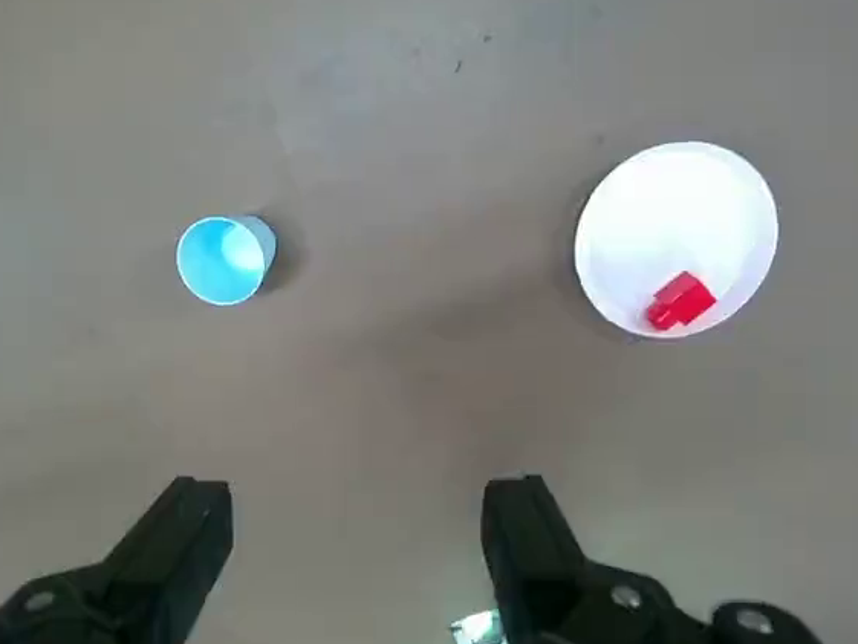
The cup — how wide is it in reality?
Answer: 0.081 m
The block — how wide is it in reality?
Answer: 0.044 m
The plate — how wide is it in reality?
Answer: 0.186 m
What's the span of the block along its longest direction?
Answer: 0.062 m
